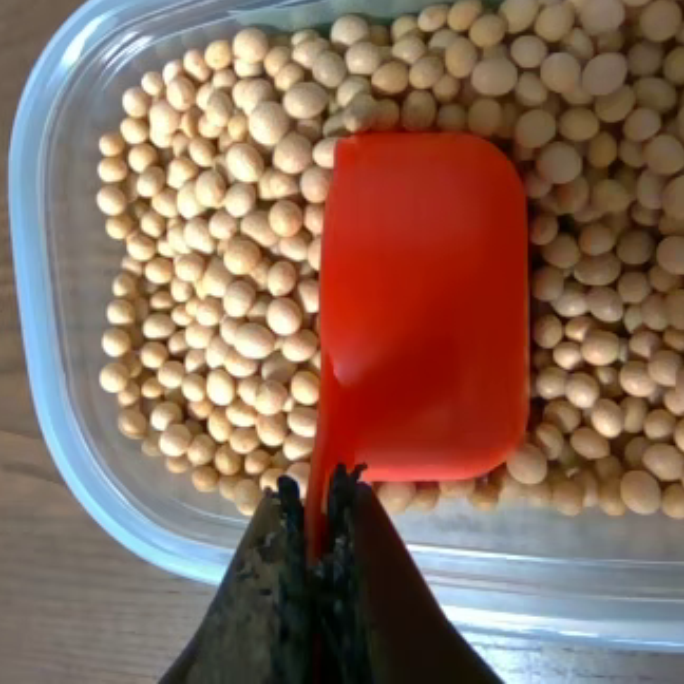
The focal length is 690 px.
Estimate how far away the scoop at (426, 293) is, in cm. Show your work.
Physical span ≈ 5.8 cm
Endpoints: (415, 480), (437, 134)
Span in the image = sqrt((437 - 415)^2 + (480 - 134)^2) = 347 px
Distance from the camera = focal length * physical span / span in the image = 690 * 5.8 / 347 = 11.5 cm
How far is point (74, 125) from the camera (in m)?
0.137
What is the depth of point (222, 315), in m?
0.144
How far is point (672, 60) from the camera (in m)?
0.112
